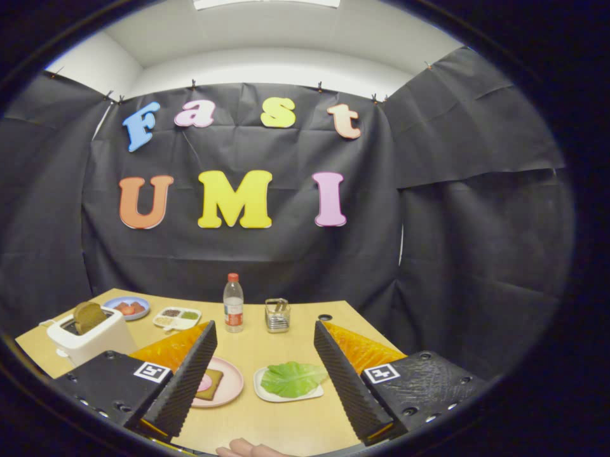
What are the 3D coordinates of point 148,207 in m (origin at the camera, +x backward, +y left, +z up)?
(-0.780, 0.756, 0.128)

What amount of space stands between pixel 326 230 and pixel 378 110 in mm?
965

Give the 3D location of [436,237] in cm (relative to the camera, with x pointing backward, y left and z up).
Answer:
(-78.9, -60.9, -4.2)

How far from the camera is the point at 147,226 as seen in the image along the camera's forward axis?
776 mm

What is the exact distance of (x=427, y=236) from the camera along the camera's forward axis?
84.7cm

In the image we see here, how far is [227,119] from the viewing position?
87.7 cm

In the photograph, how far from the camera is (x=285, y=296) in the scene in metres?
0.967

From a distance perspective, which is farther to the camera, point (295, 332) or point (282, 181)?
point (282, 181)

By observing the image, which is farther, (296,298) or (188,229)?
(296,298)

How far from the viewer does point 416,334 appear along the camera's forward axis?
2.526ft

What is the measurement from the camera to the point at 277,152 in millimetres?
953

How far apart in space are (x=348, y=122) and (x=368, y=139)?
15.9cm

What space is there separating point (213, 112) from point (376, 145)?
36.71 inches

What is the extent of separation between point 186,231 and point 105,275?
1.953ft

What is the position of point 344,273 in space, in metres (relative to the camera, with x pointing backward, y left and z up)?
(-1.029, -0.208, -0.263)

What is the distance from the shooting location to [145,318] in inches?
19.72

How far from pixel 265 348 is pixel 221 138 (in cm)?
105.2

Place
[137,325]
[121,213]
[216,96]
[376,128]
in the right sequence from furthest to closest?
[376,128]
[216,96]
[121,213]
[137,325]

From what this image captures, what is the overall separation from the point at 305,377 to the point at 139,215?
103.4cm

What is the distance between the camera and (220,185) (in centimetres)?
88.7

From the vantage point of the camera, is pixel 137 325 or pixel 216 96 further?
pixel 216 96

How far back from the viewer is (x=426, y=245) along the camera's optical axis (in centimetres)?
84.9

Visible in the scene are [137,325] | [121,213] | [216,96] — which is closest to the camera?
[137,325]
